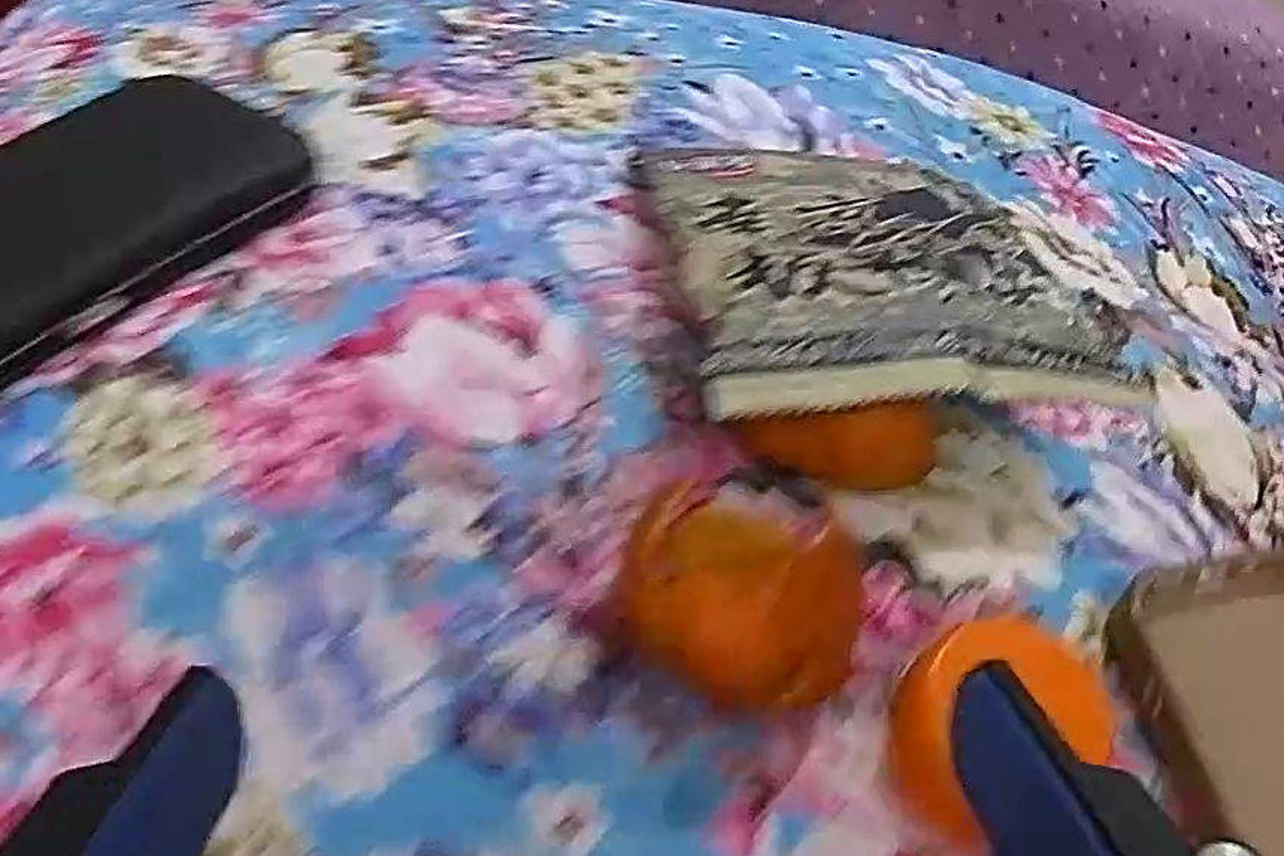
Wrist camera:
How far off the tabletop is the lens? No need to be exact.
The camera is at 130 mm.

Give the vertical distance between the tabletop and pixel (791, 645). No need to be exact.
Its height is 17 mm.

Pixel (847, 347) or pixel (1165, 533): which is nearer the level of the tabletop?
It's pixel (1165, 533).

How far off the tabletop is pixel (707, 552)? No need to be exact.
It's 21 mm up.

